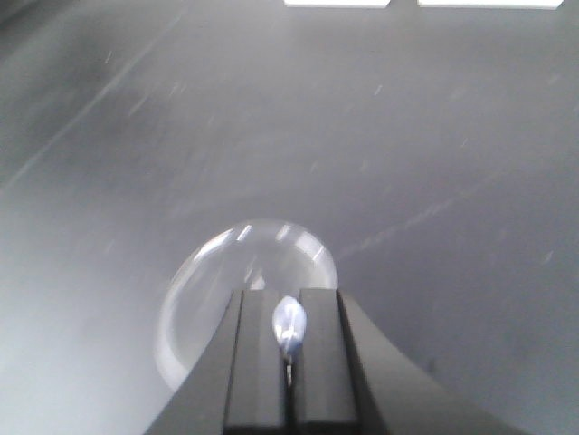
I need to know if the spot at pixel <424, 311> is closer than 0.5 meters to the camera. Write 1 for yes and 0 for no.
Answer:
1
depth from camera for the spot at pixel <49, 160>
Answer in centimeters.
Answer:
44.9 centimeters
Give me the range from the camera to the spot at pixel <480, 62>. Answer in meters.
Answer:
0.377 meters
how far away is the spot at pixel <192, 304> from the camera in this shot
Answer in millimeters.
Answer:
291 millimeters
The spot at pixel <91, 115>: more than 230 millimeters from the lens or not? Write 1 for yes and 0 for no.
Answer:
1
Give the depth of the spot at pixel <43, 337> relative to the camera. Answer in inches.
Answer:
12.1 inches
